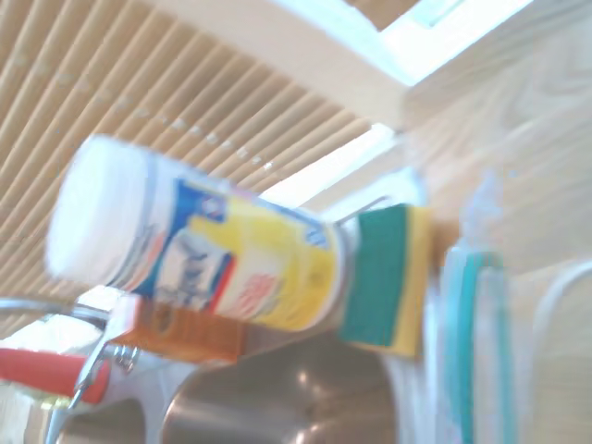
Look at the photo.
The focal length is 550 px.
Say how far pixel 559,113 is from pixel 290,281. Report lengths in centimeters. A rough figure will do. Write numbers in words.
Twenty-two centimetres.

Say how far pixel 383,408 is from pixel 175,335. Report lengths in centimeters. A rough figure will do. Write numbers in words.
Twenty-five centimetres.

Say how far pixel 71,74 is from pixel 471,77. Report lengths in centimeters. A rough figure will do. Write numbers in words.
Thirty-nine centimetres.

